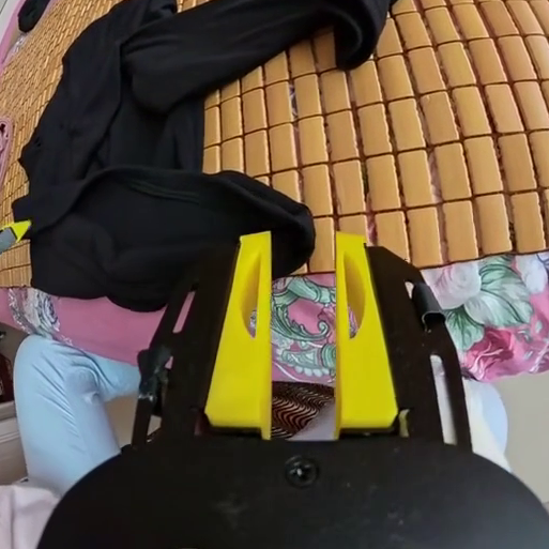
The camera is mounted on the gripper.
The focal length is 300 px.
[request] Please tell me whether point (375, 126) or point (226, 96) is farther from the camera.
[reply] point (226, 96)
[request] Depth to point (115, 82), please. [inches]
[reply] 10.0 inches
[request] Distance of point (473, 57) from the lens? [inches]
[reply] 5.1 inches
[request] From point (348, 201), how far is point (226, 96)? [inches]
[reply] 5.3 inches
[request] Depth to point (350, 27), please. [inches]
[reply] 5.3 inches
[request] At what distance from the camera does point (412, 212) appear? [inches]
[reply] 6.3 inches
